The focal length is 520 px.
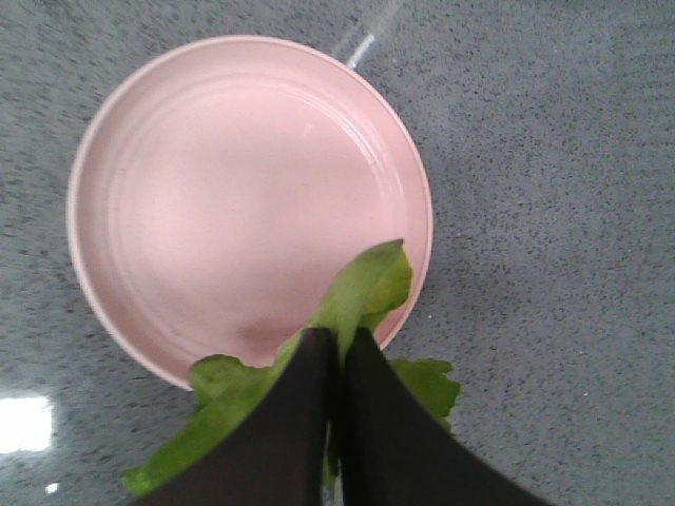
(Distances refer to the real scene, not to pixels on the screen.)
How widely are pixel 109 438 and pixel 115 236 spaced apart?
0.101 m

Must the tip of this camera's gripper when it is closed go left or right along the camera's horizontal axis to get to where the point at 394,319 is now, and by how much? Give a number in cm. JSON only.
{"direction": "right", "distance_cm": 3.3}

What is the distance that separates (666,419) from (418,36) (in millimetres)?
347

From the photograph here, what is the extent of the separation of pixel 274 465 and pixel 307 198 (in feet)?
0.830

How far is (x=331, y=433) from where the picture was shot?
4.35 inches

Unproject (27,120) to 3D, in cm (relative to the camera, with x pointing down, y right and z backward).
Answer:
(-5.8, -15.7, -26.7)

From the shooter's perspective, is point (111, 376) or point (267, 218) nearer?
point (111, 376)

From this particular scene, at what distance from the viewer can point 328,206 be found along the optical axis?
1.044 feet

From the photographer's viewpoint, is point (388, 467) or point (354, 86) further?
point (354, 86)

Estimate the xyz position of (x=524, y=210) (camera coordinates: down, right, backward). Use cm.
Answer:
(-1.9, 13.6, -38.2)

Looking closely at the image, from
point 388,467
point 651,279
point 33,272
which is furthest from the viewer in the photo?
point 651,279

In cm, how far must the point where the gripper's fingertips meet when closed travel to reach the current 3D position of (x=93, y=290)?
16.9

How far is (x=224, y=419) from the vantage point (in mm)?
201

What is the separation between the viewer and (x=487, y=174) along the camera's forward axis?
1.226 ft

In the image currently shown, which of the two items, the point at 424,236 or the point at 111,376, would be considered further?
the point at 424,236

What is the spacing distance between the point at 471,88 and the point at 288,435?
34.8 centimetres

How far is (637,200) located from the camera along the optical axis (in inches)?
16.79

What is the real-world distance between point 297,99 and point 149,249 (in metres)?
0.122

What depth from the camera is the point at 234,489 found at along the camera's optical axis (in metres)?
0.060

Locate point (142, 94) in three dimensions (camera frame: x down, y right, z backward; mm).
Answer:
(-72, -99, -268)

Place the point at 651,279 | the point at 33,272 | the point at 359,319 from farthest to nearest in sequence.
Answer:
the point at 651,279, the point at 33,272, the point at 359,319

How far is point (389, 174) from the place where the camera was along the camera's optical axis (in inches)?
12.72

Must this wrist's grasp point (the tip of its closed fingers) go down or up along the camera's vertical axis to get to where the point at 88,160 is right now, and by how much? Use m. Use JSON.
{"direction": "up", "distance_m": 0.066}

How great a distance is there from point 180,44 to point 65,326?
165 millimetres

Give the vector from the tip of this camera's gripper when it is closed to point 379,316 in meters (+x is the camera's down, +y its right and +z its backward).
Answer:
(-0.010, 0.010, -0.009)

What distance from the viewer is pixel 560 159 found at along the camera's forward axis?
0.402 meters

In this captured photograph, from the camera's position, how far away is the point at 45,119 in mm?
271
